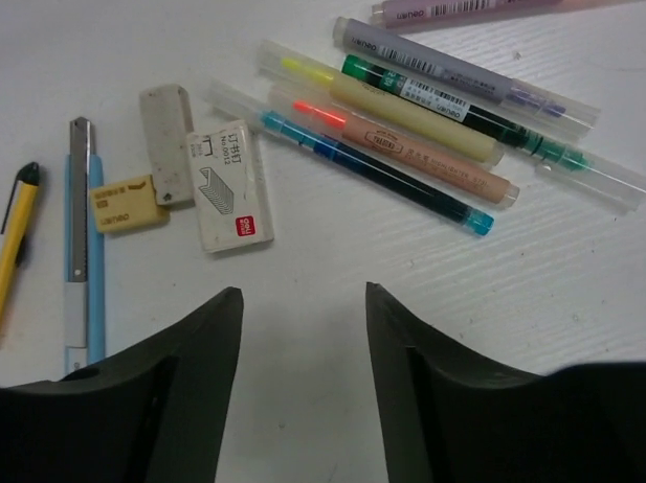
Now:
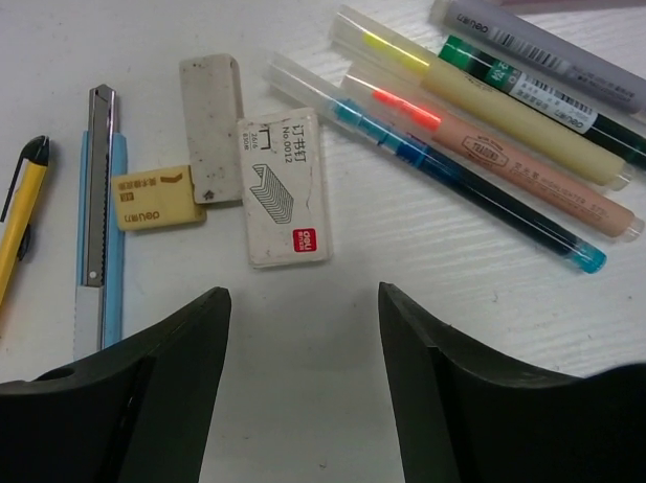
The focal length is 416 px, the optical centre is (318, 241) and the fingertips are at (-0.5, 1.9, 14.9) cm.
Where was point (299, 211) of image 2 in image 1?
[238, 203]
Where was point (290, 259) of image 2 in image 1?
[235, 243]
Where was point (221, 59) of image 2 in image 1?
[170, 88]
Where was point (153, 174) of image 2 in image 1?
[122, 183]
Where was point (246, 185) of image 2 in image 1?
[195, 185]
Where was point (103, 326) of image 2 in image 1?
[87, 317]
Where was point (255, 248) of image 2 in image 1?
[206, 236]
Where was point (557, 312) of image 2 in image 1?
[466, 272]
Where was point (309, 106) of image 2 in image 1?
[241, 118]
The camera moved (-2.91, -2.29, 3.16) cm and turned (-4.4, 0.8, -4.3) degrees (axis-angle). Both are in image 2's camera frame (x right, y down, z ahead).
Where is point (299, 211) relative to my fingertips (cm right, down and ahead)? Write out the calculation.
Same point in image 1: (238, 203)
Lens distortion: small
Corrected for the turn = (238, 203) rotated by (4.4, -0.8, 4.3) degrees = (235, 164)
Shift in x = 235 − 299 = -64 px
Pixels from centre = 235 − 318 = -83 px
Depth = (focal length × move right − pixels from centre × move ahead) / shift = (416 × (-2.91) − (-83) × 3.16) / (-64) = (-1210.56 − (-262.28)) / (-64) = -948.28 / (-64) = 14.8 cm
Right of the camera = (x − centre x) × depth / focal length = (299 − 318) × 14.8 / 416 = -0.7 cm
Down from the camera = (y − centre y) × depth / focal length = (211 − 241) × 14.8 / 416 = -1.1 cm
Offset = (right, down, depth) − fingertips = (-0.7, -1.1, 14.8) − (-0.5, 1.9, 14.9) = (-0.2, -3.0, -0.1) cm
Would closing now pinch that exact spot? no
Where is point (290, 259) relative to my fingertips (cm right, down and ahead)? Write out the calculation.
Same point in image 1: (235, 243)
Lens distortion: small
Corrected for the turn = (235, 243) rotated by (4.4, -0.8, 4.3) degrees = (230, 204)
Shift in x = 230 − 290 = -60 px
Pixels from centre = 230 − 318 = -88 px
Depth = (focal length × move right − pixels from centre × move ahead) / shift = (416 × (-2.91) − (-88) × 3.16) / (-60) = (-1210.56 − (-278.08)) / (-60) = -932.48 / (-60) = 15.5 cm
Right of the camera = (x − centre x) × depth / focal length = (290 − 318) × 15.5 / 416 = -1.0 cm
Down from the camera = (y − centre y) × depth / focal length = (259 − 241) × 15.5 / 416 = 0.7 cm
Offset = (right, down, depth) − fingertips = (-1.0, 0.7, 15.5) − (-0.5, 1.9, 14.9) = (-0.5, -1.2, 0.6) cm
Would closing now pinch that exact spot? maybe
